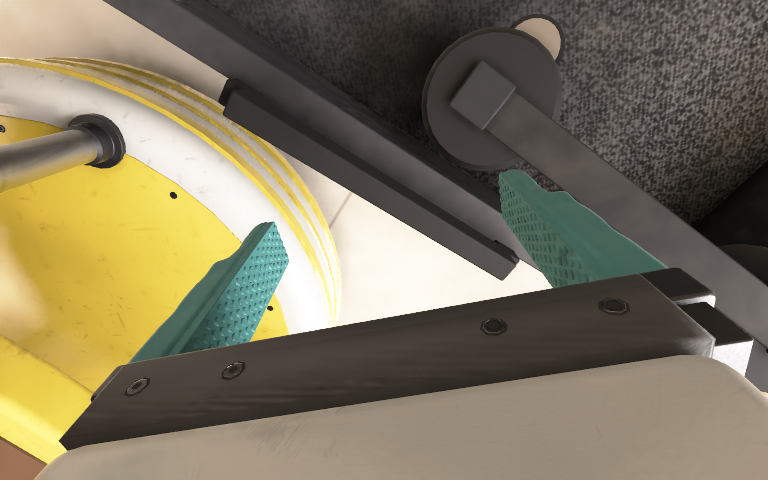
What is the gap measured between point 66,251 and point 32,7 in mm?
329

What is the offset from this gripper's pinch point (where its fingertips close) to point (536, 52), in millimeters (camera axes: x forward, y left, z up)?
(95, -113, 131)

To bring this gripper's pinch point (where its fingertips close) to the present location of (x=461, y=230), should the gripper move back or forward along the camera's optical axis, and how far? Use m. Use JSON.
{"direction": "forward", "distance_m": 0.119}

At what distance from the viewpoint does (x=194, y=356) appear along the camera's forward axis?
80mm

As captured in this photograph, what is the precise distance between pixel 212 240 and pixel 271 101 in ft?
0.52

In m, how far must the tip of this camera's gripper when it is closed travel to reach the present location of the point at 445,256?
0.44

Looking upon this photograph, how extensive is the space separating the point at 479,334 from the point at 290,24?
38.6cm

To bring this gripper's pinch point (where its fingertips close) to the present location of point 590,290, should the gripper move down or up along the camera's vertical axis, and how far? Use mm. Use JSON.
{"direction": "down", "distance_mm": 20}

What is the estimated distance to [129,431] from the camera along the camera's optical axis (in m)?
0.07

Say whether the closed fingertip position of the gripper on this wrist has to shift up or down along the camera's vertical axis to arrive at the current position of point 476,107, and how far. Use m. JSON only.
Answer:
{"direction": "up", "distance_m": 0.094}

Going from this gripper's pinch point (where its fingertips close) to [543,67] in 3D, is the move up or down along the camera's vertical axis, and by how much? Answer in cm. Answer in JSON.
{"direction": "up", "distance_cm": 12.0}

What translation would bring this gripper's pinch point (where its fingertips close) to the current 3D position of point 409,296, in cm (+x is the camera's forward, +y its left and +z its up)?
(45.8, -4.2, -10.8)

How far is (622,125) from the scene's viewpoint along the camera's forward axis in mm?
398

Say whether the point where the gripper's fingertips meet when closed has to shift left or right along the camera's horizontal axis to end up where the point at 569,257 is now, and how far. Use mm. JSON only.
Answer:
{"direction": "right", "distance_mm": 51}

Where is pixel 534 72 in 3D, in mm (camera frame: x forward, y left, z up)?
(284, -115, 128)

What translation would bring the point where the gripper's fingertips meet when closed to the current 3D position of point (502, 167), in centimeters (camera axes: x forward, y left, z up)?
(13.1, -9.9, 5.1)

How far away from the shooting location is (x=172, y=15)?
273 mm

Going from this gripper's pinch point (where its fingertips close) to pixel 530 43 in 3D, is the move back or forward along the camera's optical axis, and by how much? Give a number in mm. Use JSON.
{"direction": "forward", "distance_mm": 94}

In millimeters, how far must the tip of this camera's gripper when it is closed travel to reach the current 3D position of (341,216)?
401

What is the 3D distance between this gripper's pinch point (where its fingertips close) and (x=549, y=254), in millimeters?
83
